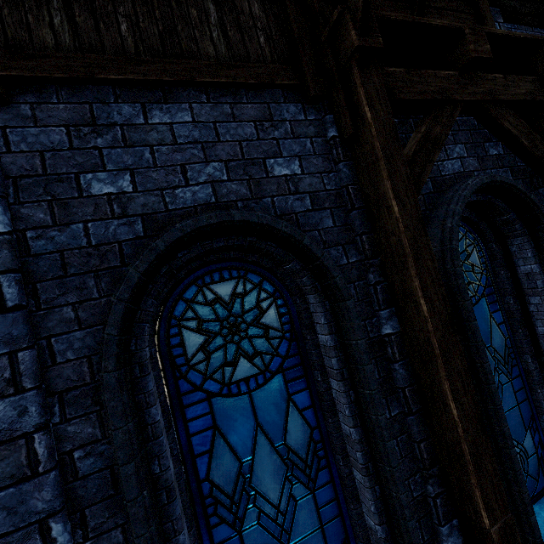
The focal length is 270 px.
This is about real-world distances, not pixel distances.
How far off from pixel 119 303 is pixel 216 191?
3.72ft

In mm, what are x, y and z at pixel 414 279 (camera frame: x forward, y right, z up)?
(2252, 1179, -60)

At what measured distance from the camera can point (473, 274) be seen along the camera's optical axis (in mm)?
3623

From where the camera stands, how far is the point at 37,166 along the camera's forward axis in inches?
73.3

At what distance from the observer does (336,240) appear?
254 cm

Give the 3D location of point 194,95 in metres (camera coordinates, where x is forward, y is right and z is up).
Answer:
(2.30, -0.66, 1.49)

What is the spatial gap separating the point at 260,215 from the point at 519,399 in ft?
13.8

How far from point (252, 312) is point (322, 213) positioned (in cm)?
114

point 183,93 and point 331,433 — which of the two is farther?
point 331,433

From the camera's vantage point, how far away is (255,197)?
7.68ft

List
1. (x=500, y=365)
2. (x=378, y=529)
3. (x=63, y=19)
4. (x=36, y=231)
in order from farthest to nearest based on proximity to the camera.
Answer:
(x=500, y=365), (x=378, y=529), (x=63, y=19), (x=36, y=231)

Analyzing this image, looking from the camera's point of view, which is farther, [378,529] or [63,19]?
[378,529]

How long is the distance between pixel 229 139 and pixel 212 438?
257 cm

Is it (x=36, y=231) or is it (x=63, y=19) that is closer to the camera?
(x=36, y=231)

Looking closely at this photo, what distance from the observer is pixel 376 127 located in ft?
7.64

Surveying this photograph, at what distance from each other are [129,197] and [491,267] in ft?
14.7

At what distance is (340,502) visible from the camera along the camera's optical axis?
2602mm

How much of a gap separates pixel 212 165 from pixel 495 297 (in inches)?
157

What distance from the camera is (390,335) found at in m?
2.50

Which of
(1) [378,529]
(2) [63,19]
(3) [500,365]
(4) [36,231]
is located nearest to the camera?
(4) [36,231]

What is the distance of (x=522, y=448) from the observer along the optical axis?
136 inches

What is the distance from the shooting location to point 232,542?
89.0 inches

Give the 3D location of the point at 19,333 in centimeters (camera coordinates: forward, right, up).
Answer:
(165, -153, -37)
